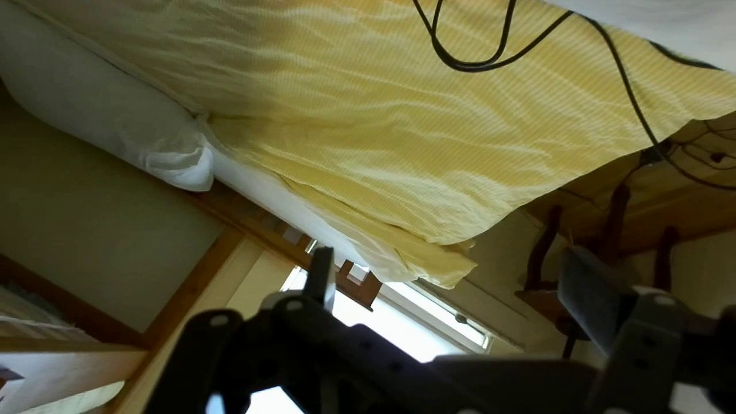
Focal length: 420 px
Please compare the surface at [411, 310] and the surface at [366, 357] and say which is nearer to the camera.
surface at [366, 357]

I want the one farther from the camera, the surface at [40, 206] or the surface at [359, 363].
surface at [40, 206]

Checking: how far is the surface at [49, 291] from my camera right now? Use cm. Number only.
120.6

